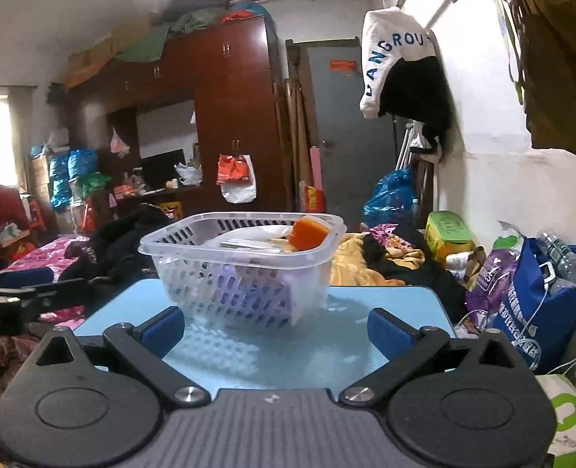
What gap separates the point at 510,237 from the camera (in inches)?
29.88

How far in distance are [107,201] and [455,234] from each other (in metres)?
3.252

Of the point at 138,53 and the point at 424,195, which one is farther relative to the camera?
the point at 138,53

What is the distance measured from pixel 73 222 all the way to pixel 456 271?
3.456 meters

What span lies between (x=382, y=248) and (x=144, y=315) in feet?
3.413

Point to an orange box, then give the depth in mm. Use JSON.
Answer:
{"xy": [310, 234], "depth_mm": 376}

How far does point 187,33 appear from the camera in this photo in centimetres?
224.6

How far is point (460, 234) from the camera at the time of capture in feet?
3.615

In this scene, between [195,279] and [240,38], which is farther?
[240,38]

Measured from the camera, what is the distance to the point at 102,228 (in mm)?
1432

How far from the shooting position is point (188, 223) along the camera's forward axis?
51.6cm

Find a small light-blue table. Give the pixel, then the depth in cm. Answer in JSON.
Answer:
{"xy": [396, 303], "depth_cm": 42.9}

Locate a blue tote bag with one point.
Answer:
(540, 303)

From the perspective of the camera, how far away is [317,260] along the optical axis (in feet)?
1.054

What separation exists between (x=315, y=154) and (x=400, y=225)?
167.5 centimetres

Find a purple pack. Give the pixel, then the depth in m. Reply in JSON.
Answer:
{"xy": [264, 292], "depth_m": 0.354}

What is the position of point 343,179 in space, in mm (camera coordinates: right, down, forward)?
(542, -539, 2774)

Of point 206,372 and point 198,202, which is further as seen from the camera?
point 198,202

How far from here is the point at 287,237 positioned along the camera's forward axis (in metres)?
0.413

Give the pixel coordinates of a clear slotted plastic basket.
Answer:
(187, 261)

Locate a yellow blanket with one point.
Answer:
(357, 261)

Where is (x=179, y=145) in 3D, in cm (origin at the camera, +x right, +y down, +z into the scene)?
(-125.8, -103.6, 309.3)

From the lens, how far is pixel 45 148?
2474 millimetres
